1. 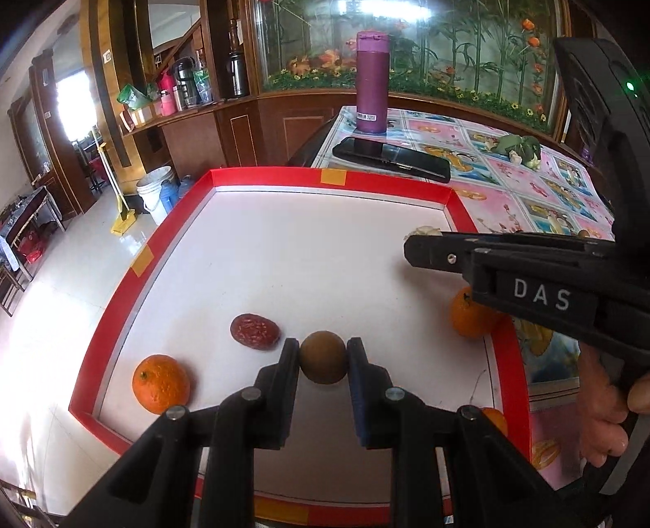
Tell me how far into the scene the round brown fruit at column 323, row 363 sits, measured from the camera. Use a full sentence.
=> Relative to the camera, the round brown fruit at column 323, row 363 sits at a depth of 10.3 cm.
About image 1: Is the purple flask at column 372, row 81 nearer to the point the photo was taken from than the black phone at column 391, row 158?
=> nope
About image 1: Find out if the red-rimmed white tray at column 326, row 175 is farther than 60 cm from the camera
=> nope
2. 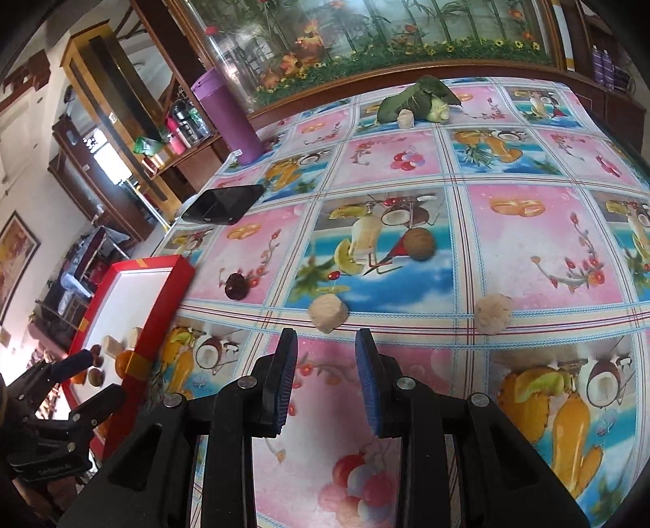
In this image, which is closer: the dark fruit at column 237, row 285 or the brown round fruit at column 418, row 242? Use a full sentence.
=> Between the dark fruit at column 237, row 285 and the brown round fruit at column 418, row 242, the one more in the foreground is the brown round fruit.
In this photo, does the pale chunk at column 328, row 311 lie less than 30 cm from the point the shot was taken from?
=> yep
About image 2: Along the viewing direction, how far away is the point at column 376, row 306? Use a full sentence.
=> Relative to the camera, the point at column 376, row 306 sits at a depth of 16.0 cm.
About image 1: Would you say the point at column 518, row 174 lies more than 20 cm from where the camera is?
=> yep
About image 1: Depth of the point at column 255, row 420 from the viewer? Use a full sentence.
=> The point at column 255, row 420 lies at roughly 6.5 cm from the camera.
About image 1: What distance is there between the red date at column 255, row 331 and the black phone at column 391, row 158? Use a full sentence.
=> The straight-line distance between the red date at column 255, row 331 and the black phone at column 391, row 158 is 29.6 cm.
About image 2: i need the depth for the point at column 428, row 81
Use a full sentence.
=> The camera's distance to the point at column 428, row 81 comes out to 25.9 cm.
